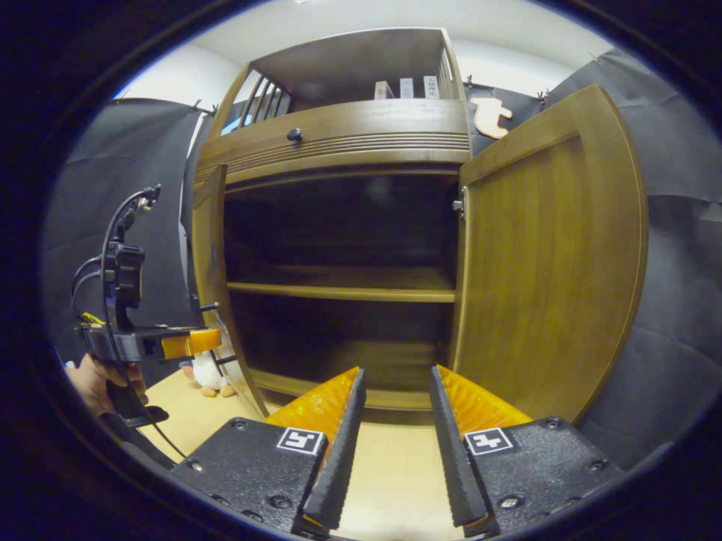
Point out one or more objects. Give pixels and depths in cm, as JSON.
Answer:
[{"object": "brown wooden shoe cabinet", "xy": [335, 136], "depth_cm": 34.5}, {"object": "shelf", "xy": [339, 289], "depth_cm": 43.0}]

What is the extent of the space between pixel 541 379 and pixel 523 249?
12.6 centimetres

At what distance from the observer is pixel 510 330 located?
195 millimetres

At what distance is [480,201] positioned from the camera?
263 millimetres

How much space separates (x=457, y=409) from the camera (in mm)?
85

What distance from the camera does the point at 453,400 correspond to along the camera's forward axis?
0.094 meters

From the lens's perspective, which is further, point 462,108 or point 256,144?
point 256,144

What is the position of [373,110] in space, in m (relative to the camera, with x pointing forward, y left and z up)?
(0.327, -0.008, 0.307)

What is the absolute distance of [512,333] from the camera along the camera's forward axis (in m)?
0.190

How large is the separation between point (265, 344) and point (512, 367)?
0.757 m

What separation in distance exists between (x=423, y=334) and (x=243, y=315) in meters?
0.578

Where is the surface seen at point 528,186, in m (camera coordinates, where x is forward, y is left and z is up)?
(0.152, -0.133, 0.080)

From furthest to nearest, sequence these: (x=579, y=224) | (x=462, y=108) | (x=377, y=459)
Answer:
1. (x=377, y=459)
2. (x=462, y=108)
3. (x=579, y=224)

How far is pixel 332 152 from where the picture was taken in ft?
1.143

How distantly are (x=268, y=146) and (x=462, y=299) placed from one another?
458 mm

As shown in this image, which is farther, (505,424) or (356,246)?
(356,246)

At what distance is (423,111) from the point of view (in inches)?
12.18

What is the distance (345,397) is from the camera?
10.7 centimetres
